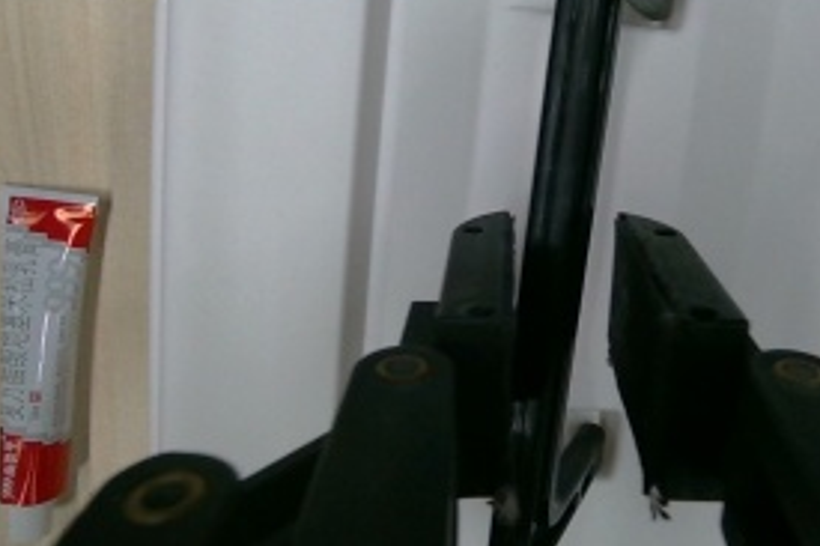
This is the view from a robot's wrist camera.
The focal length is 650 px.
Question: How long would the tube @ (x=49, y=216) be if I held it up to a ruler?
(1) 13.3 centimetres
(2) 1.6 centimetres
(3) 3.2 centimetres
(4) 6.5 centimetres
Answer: (1) 13.3 centimetres

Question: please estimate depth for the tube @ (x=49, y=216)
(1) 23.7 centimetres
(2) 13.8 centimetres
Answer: (1) 23.7 centimetres

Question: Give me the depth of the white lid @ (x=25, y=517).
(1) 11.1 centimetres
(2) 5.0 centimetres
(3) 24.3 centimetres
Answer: (3) 24.3 centimetres

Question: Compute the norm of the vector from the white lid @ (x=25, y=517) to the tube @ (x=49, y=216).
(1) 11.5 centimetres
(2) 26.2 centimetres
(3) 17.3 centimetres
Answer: (1) 11.5 centimetres

